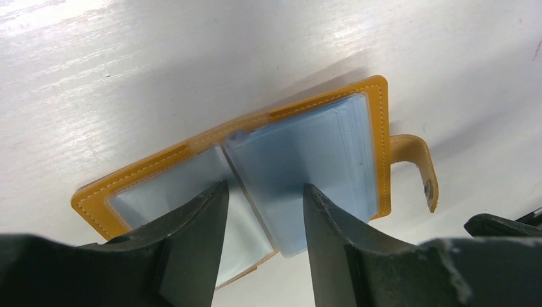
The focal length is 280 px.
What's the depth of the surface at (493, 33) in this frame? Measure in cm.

~16.9 cm

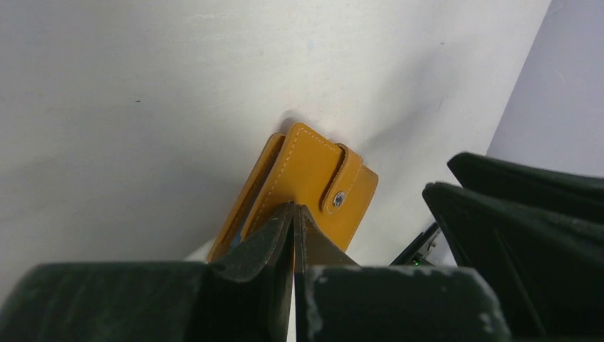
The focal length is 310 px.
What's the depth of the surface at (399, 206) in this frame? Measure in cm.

~32.1 cm

